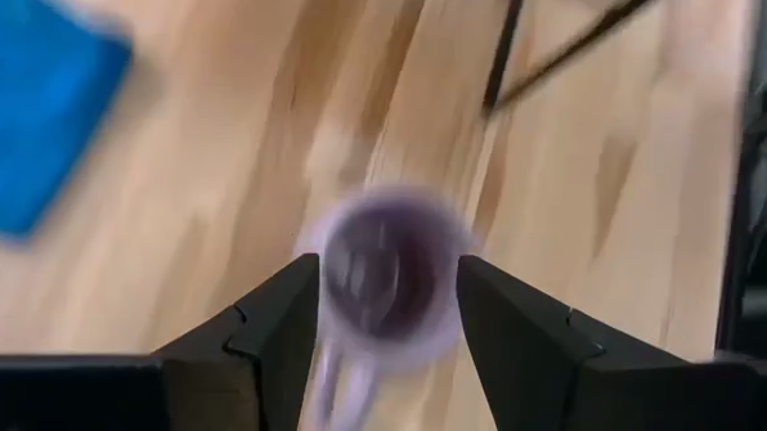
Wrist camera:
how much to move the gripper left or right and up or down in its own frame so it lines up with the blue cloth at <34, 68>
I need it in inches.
left: 8.4, up: 1.8
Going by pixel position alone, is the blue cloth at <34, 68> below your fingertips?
no
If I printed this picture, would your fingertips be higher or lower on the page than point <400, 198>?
lower
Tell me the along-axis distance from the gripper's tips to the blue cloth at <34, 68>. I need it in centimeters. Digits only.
17.3
